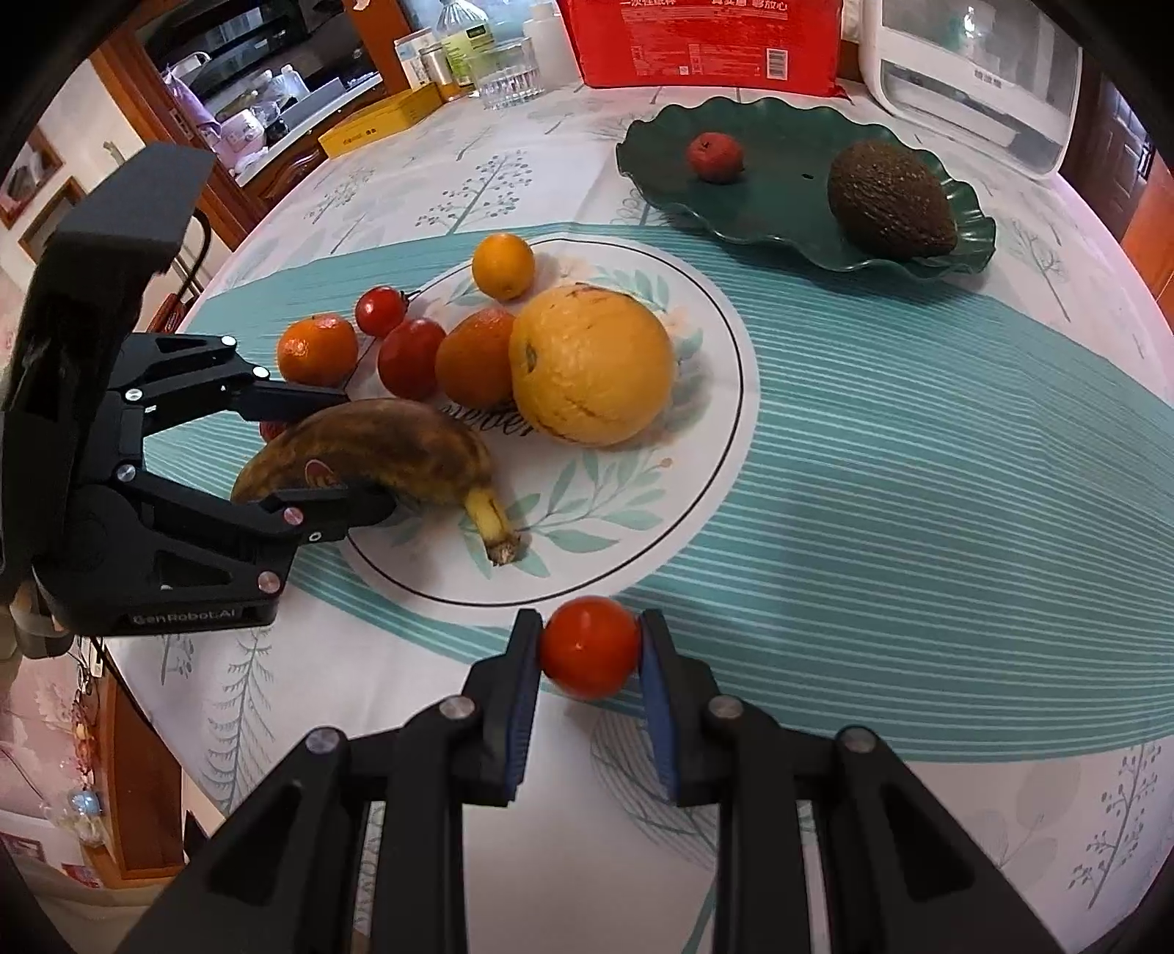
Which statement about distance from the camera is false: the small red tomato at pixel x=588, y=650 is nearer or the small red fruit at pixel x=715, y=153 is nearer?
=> The small red fruit is nearer
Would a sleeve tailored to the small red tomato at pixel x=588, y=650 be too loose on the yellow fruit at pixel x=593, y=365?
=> No
